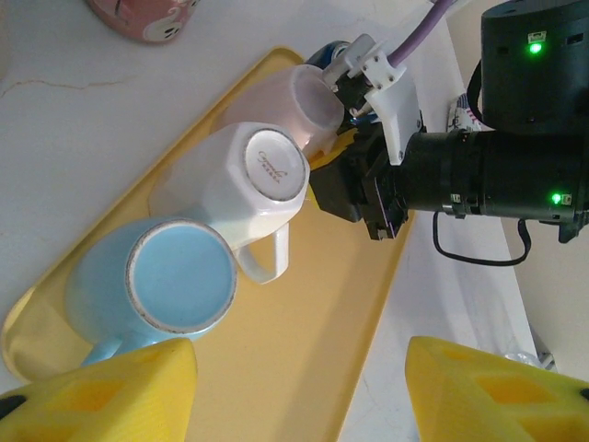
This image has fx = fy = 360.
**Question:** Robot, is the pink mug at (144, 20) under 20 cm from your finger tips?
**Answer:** Nope

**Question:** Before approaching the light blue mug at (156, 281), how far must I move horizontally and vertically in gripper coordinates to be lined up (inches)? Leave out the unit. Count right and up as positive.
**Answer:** (-2.7, -1.1)

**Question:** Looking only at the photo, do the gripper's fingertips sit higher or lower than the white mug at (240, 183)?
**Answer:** Lower

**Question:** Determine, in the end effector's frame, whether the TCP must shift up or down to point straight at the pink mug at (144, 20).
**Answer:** up

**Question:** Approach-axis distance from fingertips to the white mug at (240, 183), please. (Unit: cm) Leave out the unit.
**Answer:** 12.4

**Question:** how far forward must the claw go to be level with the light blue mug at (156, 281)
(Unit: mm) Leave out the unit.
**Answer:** 73

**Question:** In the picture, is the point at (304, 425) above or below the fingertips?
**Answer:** Below

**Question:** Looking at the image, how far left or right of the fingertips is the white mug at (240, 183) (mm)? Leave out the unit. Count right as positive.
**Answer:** -33

